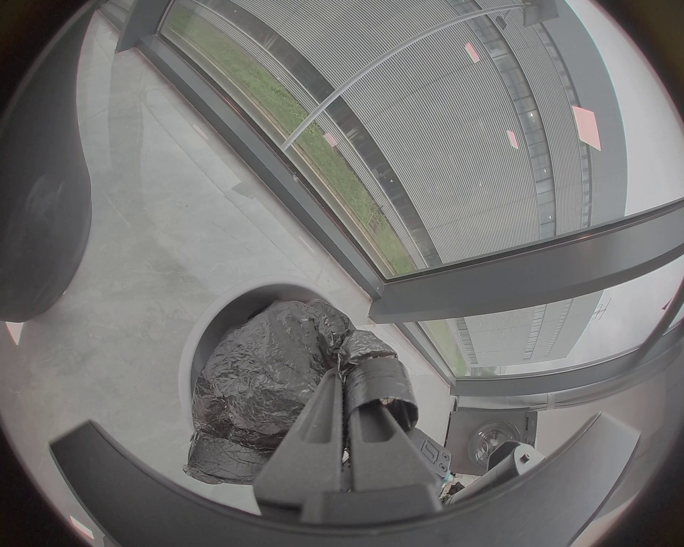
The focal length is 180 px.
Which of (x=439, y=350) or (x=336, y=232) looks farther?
(x=439, y=350)

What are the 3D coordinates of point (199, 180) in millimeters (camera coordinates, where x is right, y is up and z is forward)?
(-326, 216, 329)

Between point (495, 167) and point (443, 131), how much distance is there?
0.151 m

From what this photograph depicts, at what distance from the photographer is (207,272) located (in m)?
0.331

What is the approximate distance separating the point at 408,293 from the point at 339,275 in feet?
0.838

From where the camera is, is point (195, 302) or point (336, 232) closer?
point (195, 302)

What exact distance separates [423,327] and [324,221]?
756 millimetres

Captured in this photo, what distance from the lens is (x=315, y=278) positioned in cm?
54.1

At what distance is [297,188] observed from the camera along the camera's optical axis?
48.5 cm

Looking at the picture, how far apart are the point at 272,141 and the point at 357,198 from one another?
297 mm

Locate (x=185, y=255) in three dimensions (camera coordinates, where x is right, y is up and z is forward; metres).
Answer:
(-0.312, 0.039, 0.300)

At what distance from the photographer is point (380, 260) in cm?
66.9

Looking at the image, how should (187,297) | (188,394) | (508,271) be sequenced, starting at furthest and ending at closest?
(508,271) → (187,297) → (188,394)

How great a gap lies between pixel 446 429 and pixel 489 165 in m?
2.061

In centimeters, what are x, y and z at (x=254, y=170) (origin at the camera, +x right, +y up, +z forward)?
(-23.4, 28.4, 42.9)

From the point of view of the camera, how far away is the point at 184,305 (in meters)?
0.287

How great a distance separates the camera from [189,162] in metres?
0.309

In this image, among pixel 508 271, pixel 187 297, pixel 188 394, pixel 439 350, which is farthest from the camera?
pixel 439 350

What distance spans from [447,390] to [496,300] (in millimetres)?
1458

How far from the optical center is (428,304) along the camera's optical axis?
553mm

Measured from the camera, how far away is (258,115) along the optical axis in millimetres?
374

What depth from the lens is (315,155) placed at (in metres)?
0.440
